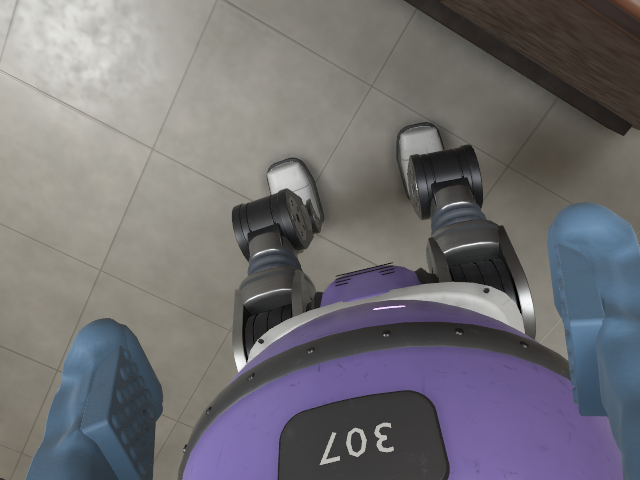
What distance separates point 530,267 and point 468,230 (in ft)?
2.334

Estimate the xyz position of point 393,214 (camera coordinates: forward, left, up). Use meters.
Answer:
(1.409, -0.193, 0.067)

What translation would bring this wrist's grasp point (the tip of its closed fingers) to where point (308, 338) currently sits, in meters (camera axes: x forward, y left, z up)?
(0.357, 0.015, -0.072)

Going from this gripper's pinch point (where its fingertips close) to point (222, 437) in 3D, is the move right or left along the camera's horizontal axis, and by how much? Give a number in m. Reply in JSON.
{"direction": "left", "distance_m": 0.085}

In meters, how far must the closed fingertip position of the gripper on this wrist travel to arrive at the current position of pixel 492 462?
0.271

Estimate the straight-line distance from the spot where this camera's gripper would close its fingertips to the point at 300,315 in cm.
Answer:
63.2

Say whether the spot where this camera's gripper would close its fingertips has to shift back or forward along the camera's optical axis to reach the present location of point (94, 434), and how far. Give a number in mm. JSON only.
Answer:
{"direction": "back", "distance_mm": 32}

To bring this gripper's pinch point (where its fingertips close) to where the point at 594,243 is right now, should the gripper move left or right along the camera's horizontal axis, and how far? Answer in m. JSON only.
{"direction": "right", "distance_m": 0.050}

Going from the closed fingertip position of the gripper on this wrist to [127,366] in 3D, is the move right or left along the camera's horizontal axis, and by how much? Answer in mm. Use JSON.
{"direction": "left", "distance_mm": 50}

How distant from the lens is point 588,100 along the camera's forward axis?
3.926 ft

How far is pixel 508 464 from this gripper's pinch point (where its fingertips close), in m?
0.277

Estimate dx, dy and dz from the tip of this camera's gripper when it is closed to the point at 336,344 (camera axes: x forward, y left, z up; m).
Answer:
(0.319, -0.009, -0.071)

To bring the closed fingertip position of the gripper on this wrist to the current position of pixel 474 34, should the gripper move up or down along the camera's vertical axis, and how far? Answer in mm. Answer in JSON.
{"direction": "up", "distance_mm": 457}

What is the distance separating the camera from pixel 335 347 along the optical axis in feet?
1.477

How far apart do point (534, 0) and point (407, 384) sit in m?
0.410

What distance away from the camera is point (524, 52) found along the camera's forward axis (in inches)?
42.99

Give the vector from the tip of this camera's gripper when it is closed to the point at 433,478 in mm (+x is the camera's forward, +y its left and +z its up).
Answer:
(201, -66, -132)

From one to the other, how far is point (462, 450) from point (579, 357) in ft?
0.956

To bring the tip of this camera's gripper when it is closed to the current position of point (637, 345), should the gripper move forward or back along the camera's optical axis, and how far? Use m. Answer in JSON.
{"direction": "back", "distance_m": 0.052}

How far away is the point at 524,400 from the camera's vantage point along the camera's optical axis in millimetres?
397
